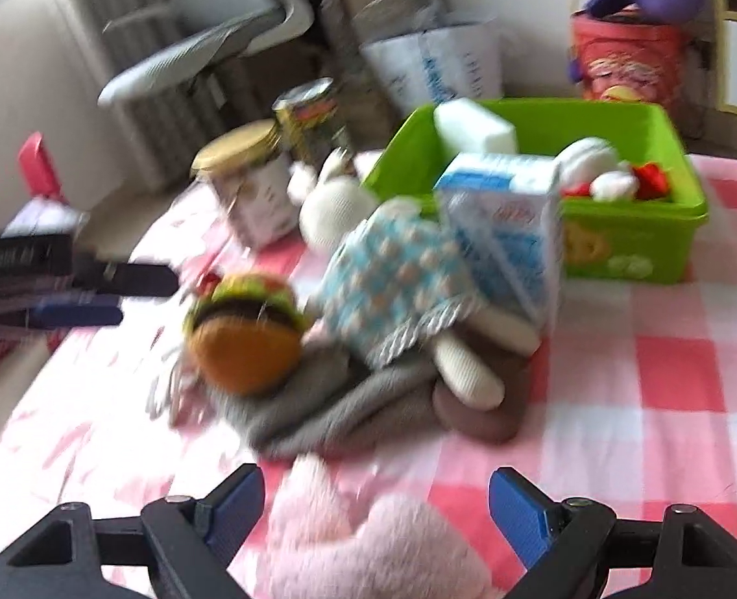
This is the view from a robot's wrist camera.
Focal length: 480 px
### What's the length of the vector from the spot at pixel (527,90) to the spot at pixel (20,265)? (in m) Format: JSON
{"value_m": 1.411}

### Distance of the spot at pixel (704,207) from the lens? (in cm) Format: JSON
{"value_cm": 24.7}

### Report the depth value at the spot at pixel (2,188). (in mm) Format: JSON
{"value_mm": 1295}

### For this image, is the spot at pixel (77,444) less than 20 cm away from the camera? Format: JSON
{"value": false}

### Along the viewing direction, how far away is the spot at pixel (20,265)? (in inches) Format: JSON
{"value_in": 5.4}

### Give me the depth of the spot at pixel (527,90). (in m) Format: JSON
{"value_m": 1.273}

